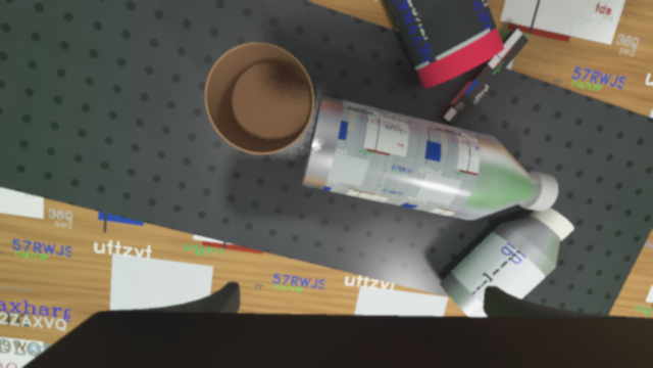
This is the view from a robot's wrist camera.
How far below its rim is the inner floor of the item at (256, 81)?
~7 cm.

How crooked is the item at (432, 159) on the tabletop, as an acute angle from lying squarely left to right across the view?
~13 deg.

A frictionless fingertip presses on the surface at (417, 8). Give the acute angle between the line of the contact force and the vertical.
~46 deg.

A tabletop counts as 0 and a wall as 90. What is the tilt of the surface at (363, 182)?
~32 deg.

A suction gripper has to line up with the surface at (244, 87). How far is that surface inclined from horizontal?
~0 deg.

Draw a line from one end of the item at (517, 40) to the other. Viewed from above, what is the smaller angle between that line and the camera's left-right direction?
~51 deg.

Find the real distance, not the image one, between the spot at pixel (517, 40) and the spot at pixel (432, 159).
~13 cm.

